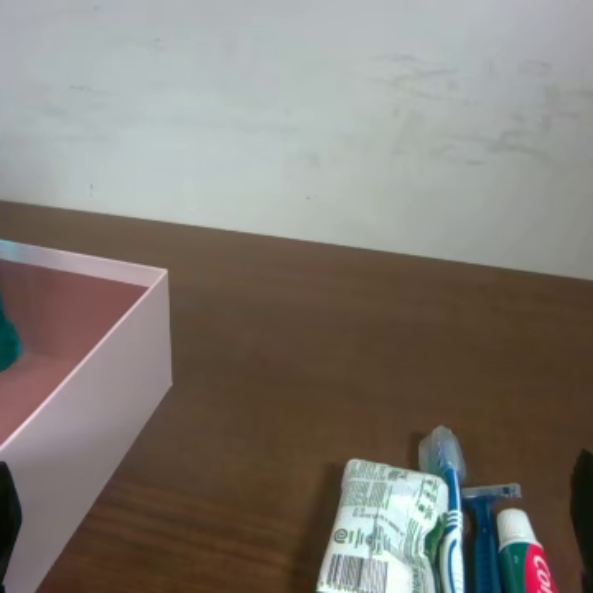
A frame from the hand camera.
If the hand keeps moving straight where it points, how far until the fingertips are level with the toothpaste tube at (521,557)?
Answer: ~10.9 centimeters
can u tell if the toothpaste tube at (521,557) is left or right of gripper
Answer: Right
